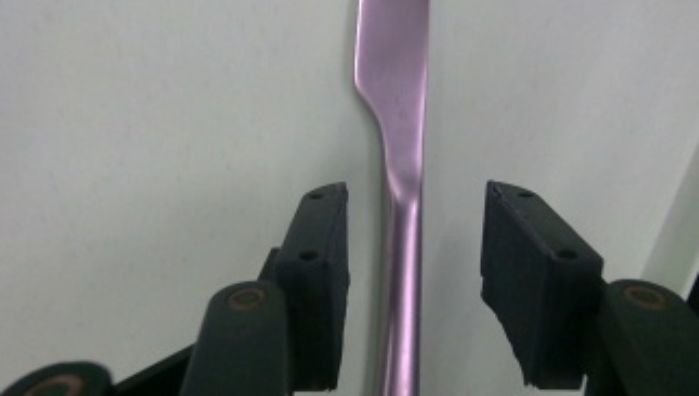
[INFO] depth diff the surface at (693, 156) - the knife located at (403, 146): 2.2 centimeters
